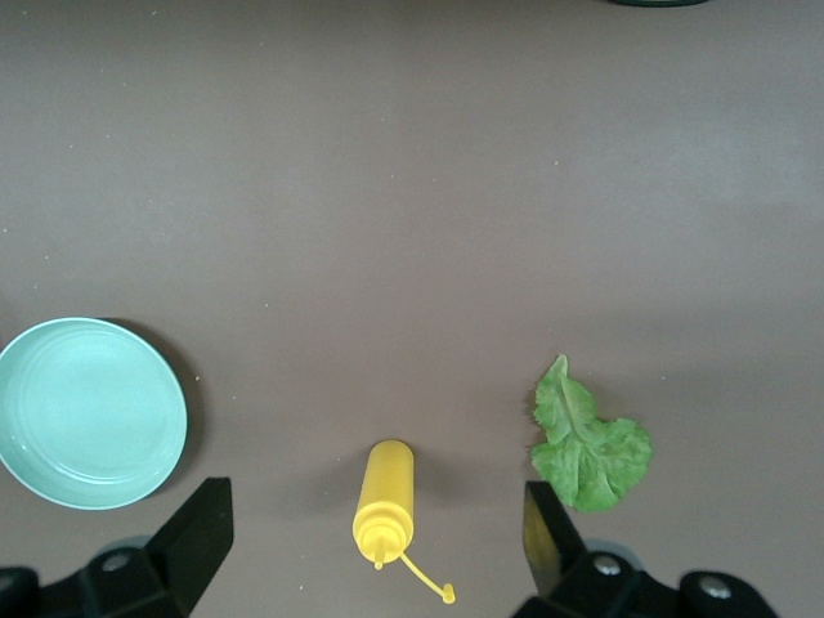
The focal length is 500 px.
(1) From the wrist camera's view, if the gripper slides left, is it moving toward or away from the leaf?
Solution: away from
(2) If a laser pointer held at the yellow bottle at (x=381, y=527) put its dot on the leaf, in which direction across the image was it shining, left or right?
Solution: right
